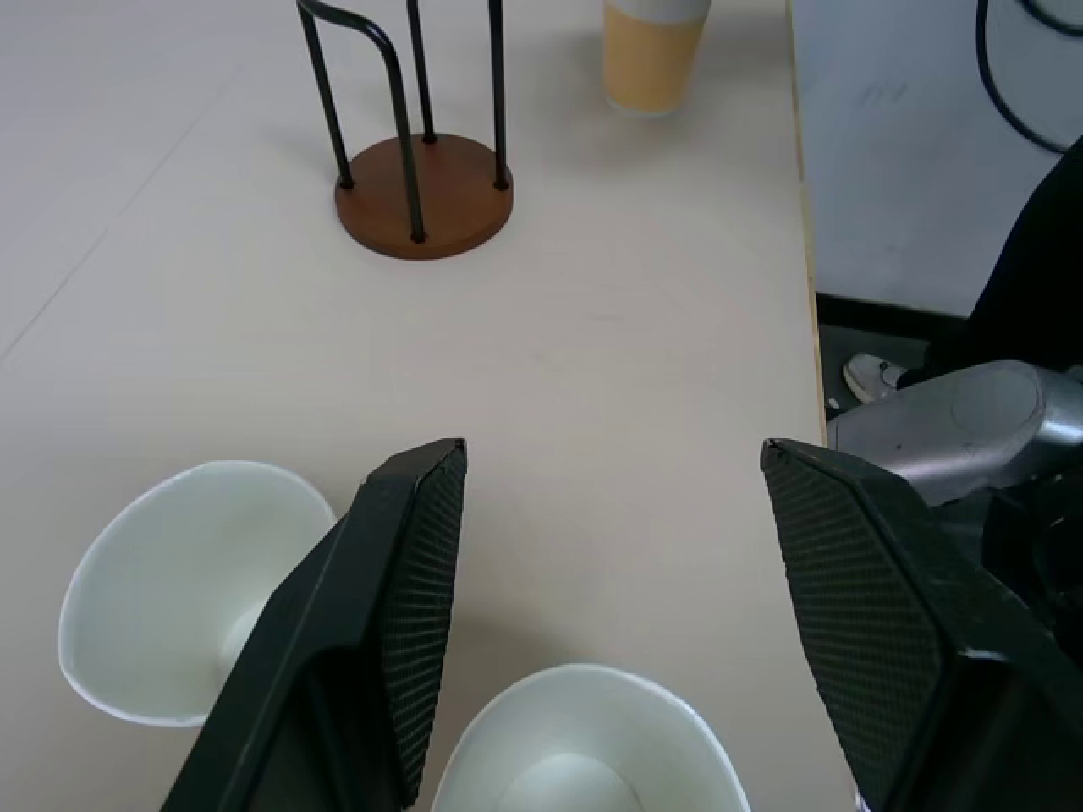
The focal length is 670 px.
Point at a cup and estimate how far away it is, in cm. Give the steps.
Location: (652, 34)
Endpoints: (604, 58), (692, 58)
Apparent span = 692 - 604 = 88 px
Real span ≈ 5.5 cm
Depth = focal length × real span / apparent span = 670 × 5.5 / 88 = 41.9 cm
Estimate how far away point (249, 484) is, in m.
0.22
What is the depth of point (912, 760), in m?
0.07
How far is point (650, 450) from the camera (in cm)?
31.2
